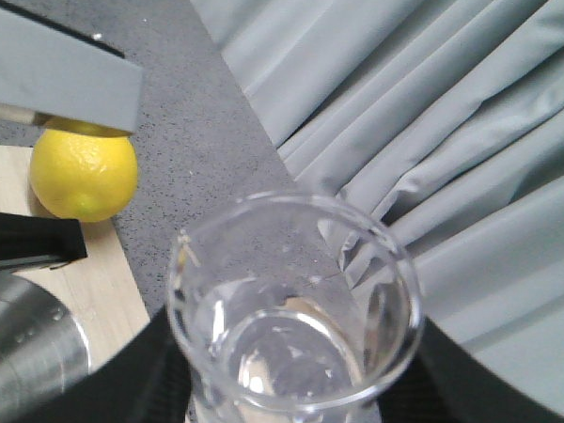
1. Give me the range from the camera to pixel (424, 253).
54.3 centimetres
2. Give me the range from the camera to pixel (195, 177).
48.7 centimetres
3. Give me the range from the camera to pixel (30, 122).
11.2 centimetres
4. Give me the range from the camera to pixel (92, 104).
11.9 centimetres
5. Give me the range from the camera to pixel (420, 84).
52.4 centimetres
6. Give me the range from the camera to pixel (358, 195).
58.2 centimetres
